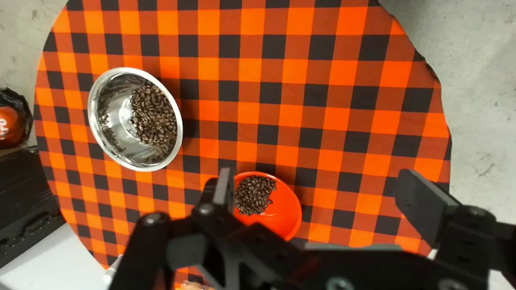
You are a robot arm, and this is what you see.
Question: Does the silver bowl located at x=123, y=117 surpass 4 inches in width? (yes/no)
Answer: yes

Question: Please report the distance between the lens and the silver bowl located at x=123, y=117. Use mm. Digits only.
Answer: 612

